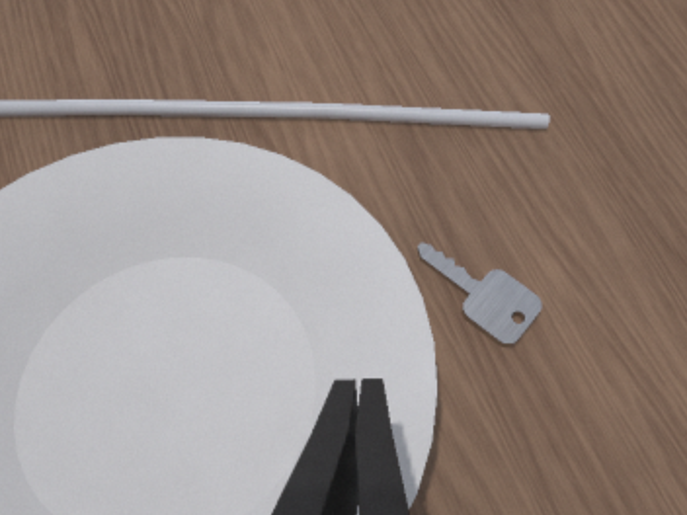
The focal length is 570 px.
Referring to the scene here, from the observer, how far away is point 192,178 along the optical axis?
0.573ft

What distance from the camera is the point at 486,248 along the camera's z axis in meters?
0.179

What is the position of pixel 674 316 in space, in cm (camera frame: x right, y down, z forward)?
(10.1, 1.8, 16.7)

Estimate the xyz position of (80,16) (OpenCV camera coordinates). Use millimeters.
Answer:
(-97, -89, 226)

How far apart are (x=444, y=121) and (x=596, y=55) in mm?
70

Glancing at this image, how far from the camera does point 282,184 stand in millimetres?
170

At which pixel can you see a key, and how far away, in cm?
(488, 299), 16.7 cm

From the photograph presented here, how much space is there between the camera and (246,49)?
0.218m

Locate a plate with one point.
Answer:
[114,391]

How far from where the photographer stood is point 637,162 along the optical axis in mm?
192

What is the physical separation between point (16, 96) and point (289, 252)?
117 millimetres

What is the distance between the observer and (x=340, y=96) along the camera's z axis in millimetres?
207

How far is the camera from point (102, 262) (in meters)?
0.174

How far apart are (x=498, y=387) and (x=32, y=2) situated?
8.63 inches

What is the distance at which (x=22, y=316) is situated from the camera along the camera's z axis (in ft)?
0.543
